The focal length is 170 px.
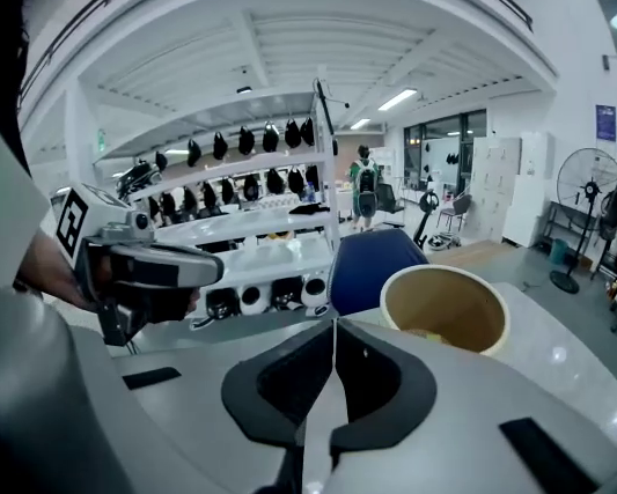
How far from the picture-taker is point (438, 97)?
8.154ft

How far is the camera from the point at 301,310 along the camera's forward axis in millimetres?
1439

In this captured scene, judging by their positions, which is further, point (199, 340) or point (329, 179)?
point (199, 340)

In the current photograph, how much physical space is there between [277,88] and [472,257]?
280.0 centimetres

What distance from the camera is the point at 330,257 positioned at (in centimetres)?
144.5

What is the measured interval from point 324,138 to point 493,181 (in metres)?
3.033

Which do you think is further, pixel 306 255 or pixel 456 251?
pixel 456 251

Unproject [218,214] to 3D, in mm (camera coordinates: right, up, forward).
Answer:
(-1211, 416, 2234)

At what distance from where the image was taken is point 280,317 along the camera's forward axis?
1.403 metres

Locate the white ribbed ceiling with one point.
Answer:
[302, 45]

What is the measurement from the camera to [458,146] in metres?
2.835

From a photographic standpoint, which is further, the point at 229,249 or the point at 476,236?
the point at 476,236

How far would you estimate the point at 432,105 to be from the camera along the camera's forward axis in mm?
2897

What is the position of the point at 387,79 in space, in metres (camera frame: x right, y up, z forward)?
(1.187, 2.759, 1.957)

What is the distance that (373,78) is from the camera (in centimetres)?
212.0

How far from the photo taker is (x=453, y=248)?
2.275 metres

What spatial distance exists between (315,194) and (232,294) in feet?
4.179

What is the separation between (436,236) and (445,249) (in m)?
0.364

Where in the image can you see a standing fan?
[587,191]
